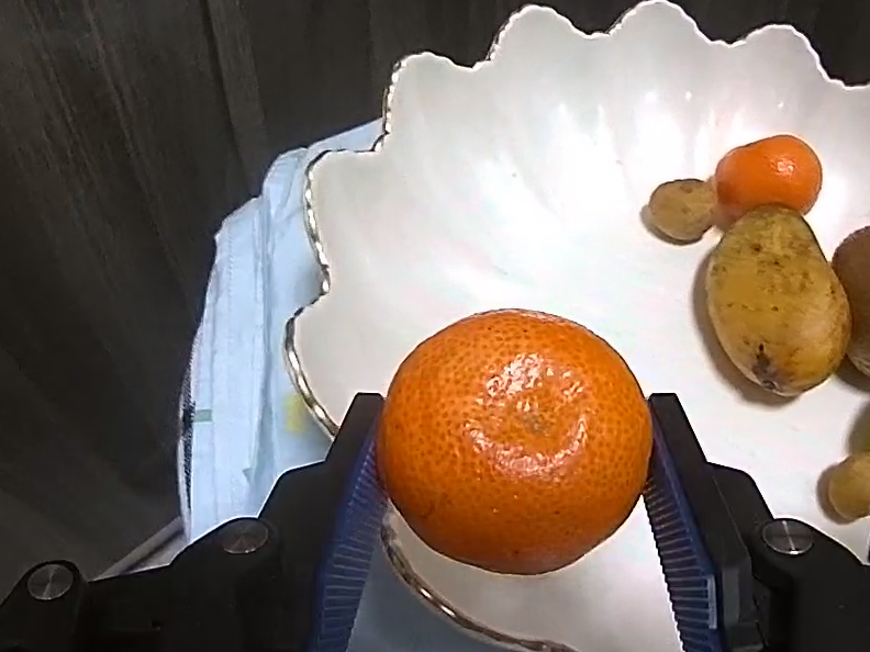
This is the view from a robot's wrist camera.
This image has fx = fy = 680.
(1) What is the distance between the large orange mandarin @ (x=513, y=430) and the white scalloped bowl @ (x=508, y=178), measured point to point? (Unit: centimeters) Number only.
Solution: 17.4
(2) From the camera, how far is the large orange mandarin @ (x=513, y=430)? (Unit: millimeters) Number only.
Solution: 94
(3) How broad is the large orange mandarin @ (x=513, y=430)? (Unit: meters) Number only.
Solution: 0.042
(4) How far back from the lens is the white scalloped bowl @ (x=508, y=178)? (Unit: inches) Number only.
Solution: 10.2
